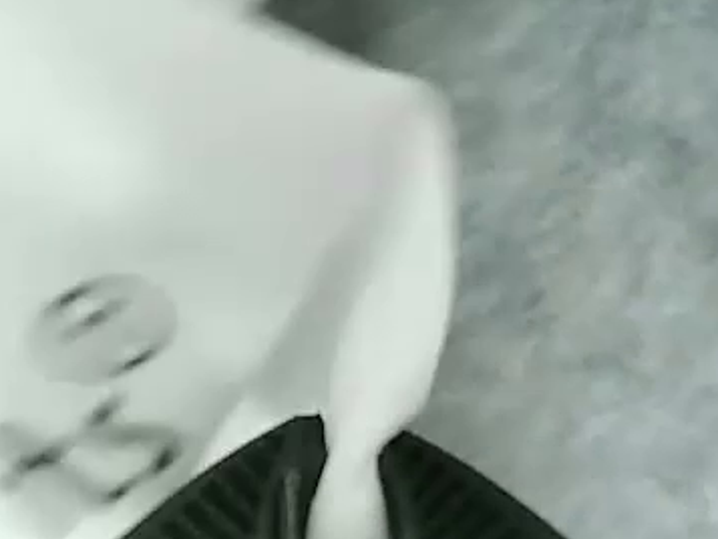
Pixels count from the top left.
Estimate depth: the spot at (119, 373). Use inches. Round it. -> 6
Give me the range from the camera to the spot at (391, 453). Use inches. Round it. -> 5
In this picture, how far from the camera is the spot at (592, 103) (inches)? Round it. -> 5
